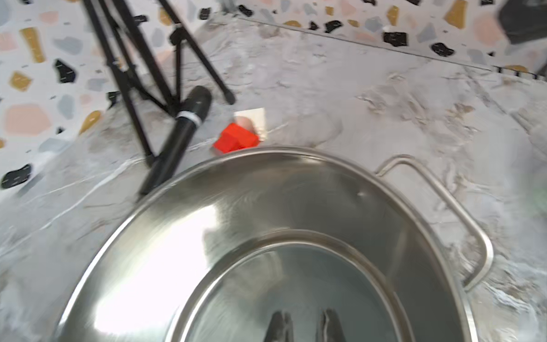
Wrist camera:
distance from the surface at (47, 81) to the surface at (297, 44): 44.1 centimetres
3D distance between the surface at (59, 167) and the surface at (75, 246): 15.7 centimetres
camera-to-surface at (75, 246) distance: 45.5 centimetres
